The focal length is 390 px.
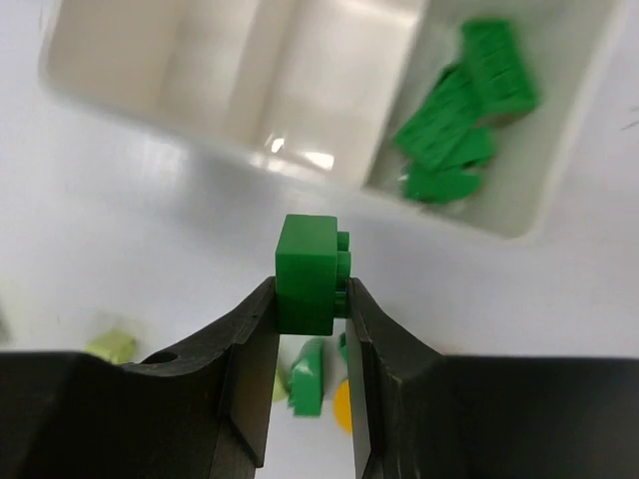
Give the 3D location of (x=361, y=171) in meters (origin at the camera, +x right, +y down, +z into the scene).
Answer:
(0.024, -0.047, 0.283)

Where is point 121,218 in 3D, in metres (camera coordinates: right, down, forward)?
(-0.160, -0.014, 0.301)

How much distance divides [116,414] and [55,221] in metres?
0.327

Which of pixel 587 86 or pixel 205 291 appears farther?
pixel 205 291

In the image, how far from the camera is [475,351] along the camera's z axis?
0.292m

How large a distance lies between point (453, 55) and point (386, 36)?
4.9 centimetres

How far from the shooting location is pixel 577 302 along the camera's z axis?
0.284 meters

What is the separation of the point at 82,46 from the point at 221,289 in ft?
0.585

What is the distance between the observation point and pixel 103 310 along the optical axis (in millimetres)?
308

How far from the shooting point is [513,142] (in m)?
0.230

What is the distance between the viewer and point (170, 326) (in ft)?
1.002

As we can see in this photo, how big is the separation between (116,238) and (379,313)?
0.877ft

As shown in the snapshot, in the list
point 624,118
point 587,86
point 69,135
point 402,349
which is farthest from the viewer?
point 69,135

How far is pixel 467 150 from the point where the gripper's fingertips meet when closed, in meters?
0.152

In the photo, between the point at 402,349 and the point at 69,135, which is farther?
the point at 69,135

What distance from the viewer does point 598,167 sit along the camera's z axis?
275 millimetres

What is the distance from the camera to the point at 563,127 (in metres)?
0.186

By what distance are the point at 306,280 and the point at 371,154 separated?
17.6 centimetres

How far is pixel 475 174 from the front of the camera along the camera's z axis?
0.826ft

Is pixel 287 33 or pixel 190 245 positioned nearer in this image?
pixel 287 33

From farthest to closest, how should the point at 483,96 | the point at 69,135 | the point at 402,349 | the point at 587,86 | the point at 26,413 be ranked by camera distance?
1. the point at 69,135
2. the point at 483,96
3. the point at 587,86
4. the point at 402,349
5. the point at 26,413

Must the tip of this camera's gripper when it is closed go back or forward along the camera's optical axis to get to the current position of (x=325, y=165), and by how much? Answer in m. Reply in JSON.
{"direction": "forward", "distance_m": 0.136}

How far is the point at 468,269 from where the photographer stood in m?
0.287

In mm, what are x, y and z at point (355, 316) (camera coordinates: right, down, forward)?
(7, 21, 103)

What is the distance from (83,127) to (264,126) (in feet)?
0.464

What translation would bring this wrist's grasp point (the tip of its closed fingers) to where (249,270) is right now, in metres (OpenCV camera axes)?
(-0.054, 0.007, 0.149)

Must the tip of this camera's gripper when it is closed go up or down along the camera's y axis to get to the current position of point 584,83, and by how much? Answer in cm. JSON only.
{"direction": "up", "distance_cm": 9.2}
